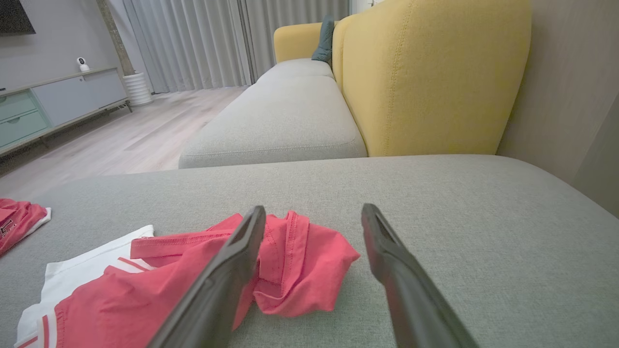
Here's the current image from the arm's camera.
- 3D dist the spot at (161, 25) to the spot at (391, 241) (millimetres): 4427
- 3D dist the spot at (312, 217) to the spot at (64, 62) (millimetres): 3389
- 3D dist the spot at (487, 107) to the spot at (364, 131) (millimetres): 312
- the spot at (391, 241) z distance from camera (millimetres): 87
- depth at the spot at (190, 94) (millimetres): 3400
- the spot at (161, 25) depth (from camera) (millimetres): 3208
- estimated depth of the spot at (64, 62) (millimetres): 2232
